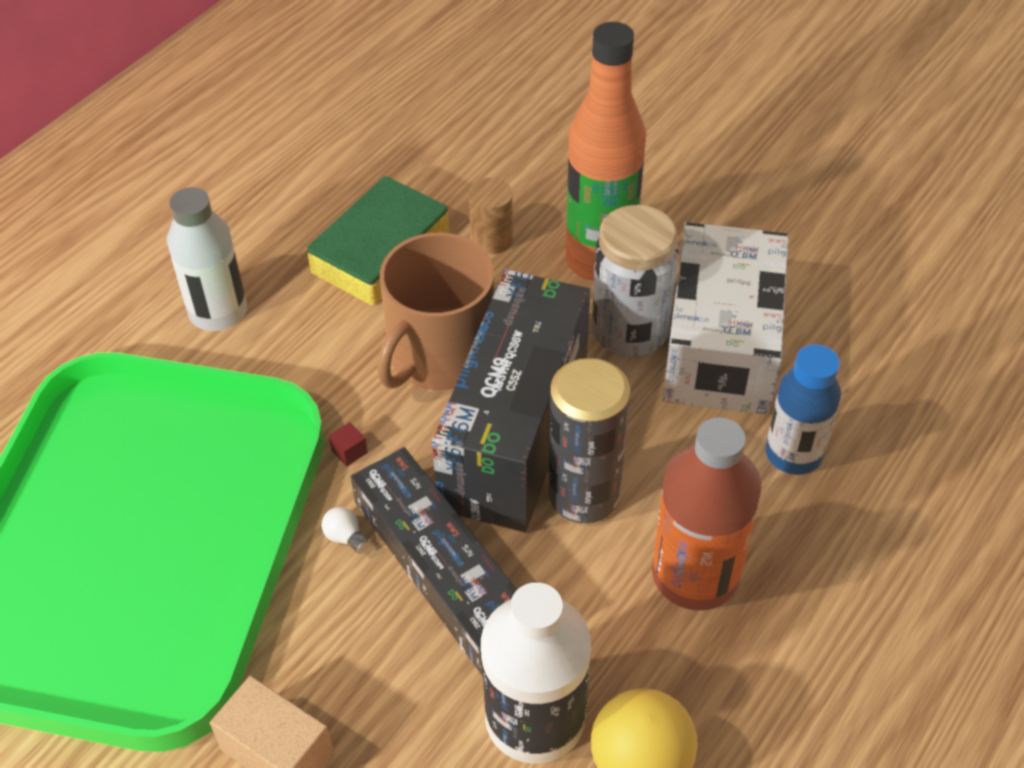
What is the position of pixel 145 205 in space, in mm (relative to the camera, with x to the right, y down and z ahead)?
(-325, -158, 1225)

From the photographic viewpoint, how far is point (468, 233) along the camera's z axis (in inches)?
47.25

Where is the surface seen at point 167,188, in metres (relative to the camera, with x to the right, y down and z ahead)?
(-0.309, -0.175, 1.239)

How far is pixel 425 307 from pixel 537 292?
5.32 inches

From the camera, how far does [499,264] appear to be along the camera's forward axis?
1.177m

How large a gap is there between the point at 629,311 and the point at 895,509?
9.72 inches

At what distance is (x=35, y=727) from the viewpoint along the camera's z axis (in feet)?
2.992

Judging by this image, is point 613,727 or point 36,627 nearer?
point 613,727

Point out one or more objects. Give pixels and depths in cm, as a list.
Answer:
- tray [144, 543]: 100.3 cm
- cylinder [491, 214]: 114.7 cm

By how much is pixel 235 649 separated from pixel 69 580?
0.484 ft

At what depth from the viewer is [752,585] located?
3.215 ft

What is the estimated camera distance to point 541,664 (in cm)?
81.3

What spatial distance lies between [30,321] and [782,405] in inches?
24.17

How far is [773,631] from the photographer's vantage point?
0.957 m

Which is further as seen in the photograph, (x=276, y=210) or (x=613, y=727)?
(x=276, y=210)

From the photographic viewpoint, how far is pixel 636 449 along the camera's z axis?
105.5cm

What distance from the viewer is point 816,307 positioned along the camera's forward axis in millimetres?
1143

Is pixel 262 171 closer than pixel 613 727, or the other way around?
pixel 613 727
